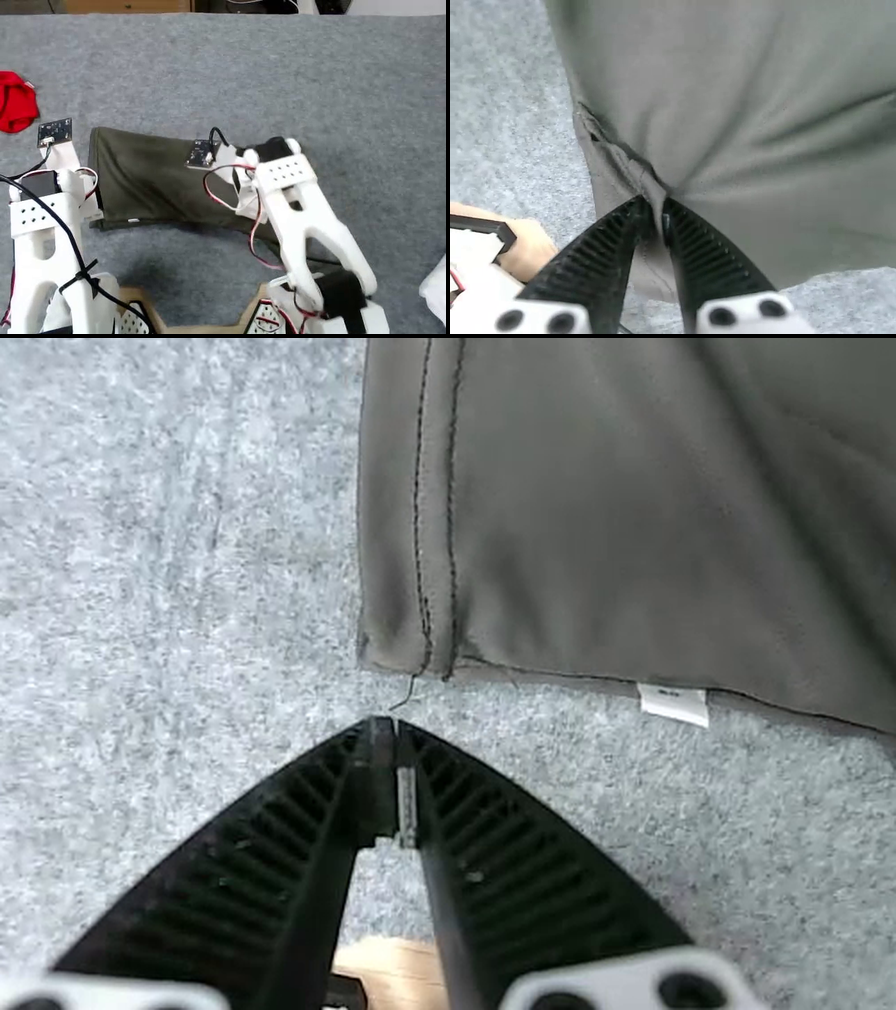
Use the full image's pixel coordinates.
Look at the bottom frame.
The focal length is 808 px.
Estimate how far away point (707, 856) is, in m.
0.204
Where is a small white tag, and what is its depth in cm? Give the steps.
Position in the image: (672, 707)
Endpoints: (639, 702), (707, 709)
Size in the image = √((707 - 639)² + (709 - 702)²) = 68 px
Actual size ≈ 1.6 cm
Depth = focal length × actual size / size in the image = 808 × 1.6 / 68 = 19.0 cm
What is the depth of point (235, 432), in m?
0.173
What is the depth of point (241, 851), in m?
0.098
